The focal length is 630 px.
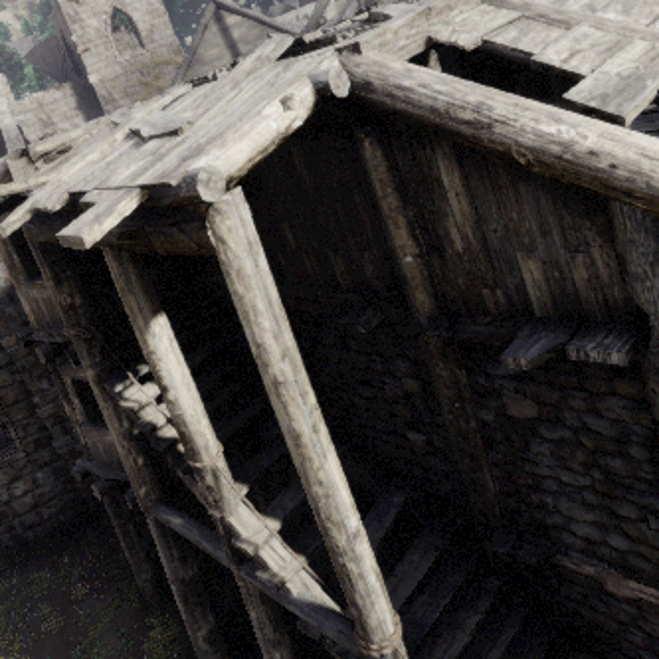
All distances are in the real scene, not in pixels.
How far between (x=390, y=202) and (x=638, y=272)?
239cm

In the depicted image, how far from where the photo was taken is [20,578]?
51.6 feet

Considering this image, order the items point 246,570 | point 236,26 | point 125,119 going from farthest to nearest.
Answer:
point 236,26 > point 246,570 > point 125,119

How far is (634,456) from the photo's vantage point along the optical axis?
6.89 metres

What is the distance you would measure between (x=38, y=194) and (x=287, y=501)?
518cm

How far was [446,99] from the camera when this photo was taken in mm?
5842

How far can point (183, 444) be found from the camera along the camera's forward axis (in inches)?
326

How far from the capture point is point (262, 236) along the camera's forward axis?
8664mm

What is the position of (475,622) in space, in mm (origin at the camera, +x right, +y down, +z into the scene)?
(1651, 3404, 8597)

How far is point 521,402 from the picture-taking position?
7.41 m

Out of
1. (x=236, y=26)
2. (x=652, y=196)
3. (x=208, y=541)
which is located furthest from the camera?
(x=236, y=26)

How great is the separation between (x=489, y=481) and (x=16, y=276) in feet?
26.5

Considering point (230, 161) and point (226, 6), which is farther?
point (226, 6)

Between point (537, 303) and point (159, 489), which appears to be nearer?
point (537, 303)

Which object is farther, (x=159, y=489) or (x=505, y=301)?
(x=159, y=489)

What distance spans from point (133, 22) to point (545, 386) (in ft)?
119

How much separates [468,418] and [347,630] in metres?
2.73

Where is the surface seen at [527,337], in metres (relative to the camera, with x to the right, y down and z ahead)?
(1.83, 0.02, 6.50)

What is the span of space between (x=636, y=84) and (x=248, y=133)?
3.75 m

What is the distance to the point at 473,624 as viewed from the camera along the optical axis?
28.1 feet

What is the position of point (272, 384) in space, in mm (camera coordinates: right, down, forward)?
(-580, 496, 6191)

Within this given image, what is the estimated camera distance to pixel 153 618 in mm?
13917

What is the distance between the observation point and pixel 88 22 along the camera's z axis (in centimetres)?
3337
